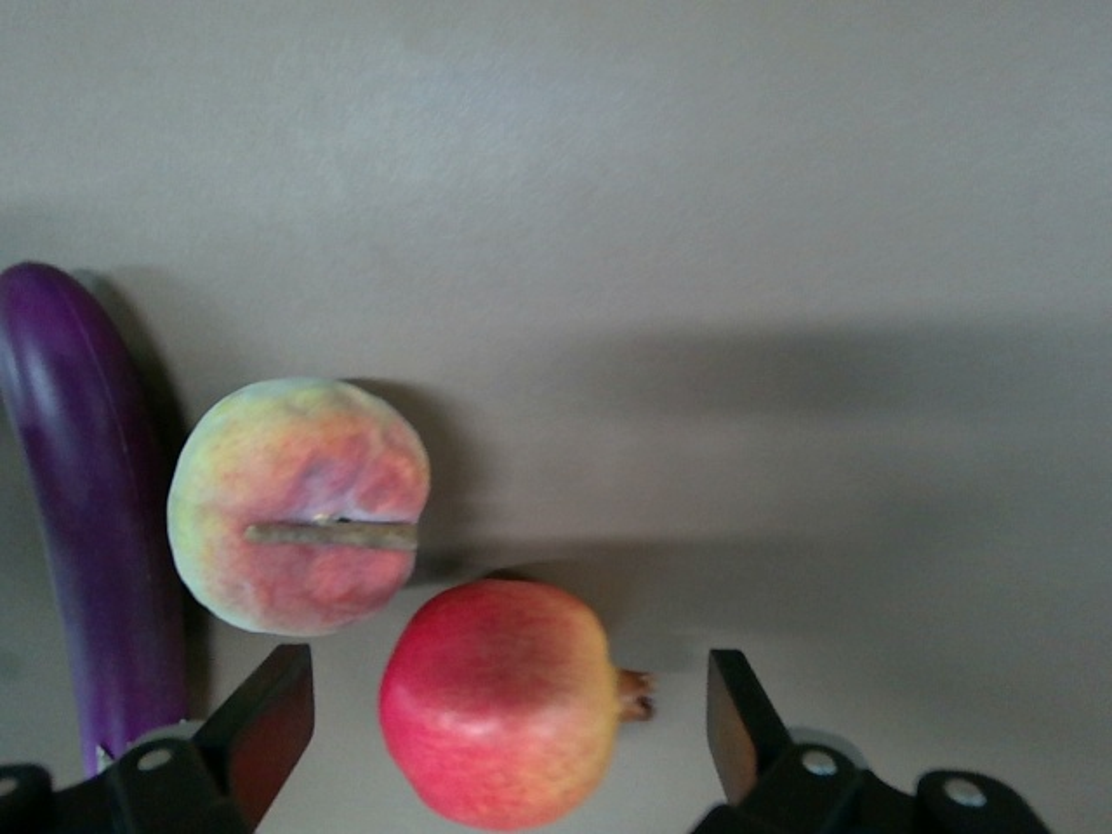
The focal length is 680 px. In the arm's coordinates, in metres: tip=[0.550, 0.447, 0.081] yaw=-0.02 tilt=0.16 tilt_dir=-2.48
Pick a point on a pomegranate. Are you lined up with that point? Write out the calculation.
Pomegranate: pixel (501, 704)
Spot straight below the gripper: (557, 533)
Error right in the picture ≈ -0.008 m
Error up in the picture ≈ -0.025 m
Picture right, in the arm's axes = (cos(yaw), sin(yaw)) = (cos(-0.02), sin(-0.02)) = (1.000, -0.020)
Picture up, in the arm's axes = (-sin(yaw), cos(yaw)) = (0.020, 1.000)
Move = error right · picture right + error up · picture up = -0.008 · (1.000, -0.020) + (-0.025) · (0.020, 1.000) = (-0.009, -0.025) m
New position = tip + move = (0.550, 0.447) + (-0.009, -0.025) = (0.541, 0.422) m
Length of the move = √((-0.009)² + (-0.025)²) = 0.027 m
Lined up (within 0.02 m)? 0.027 ≥ 0.02, so no
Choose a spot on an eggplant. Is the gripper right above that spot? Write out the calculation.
Eggplant: pixel (87, 504)
Spot straight below the gripper: (557, 533)
Error right in the picture ≈ -0.155 m
Error up in the picture ≈ 0.018 m
Picture right, in the arm's axes = (cos(yaw), sin(yaw)) = (cos(-0.02), sin(-0.02)) = (1.000, -0.020)
Picture up, in the arm's axes = (-sin(yaw), cos(yaw)) = (0.020, 1.000)
Move = error right · picture right + error up · picture up = -0.155 · (1.000, -0.020) + 0.018 · (0.020, 1.000) = (-0.155, 0.021) m
New position = tip + move = (0.550, 0.447) + (-0.155, 0.021) = (0.395, 0.468) m
Length of the move = √((-0.155)² + 0.021²) = 0.156 m
Lined up (within 0.02 m)? 0.156 ≥ 0.02, so no
